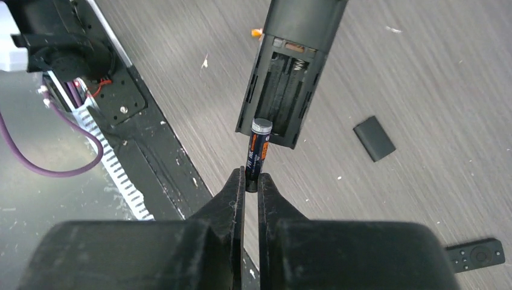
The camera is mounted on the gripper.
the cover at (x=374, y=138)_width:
4.0 cm
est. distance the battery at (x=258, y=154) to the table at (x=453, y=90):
41.1 cm
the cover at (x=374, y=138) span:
6.3 cm
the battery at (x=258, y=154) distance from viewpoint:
13.1 cm
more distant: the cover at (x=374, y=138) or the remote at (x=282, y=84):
the cover
